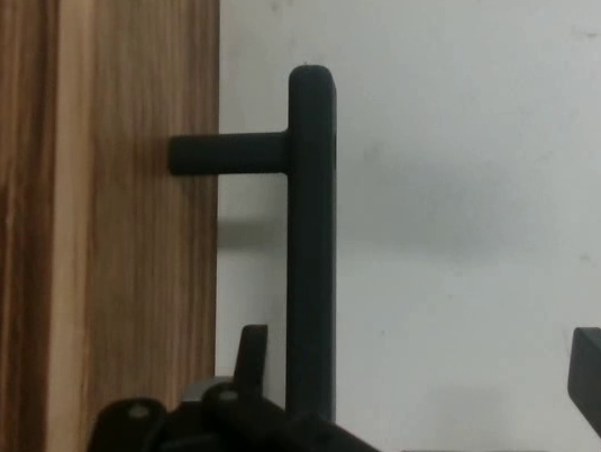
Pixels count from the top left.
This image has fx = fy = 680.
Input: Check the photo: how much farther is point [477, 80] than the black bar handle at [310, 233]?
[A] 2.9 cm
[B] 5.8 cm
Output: B
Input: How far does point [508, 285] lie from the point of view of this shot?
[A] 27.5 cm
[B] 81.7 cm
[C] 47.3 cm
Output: A
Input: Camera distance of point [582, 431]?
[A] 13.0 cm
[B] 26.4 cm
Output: B
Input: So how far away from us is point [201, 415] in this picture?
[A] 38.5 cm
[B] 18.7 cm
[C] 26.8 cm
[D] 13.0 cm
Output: D
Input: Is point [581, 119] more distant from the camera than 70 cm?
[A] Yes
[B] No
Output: B
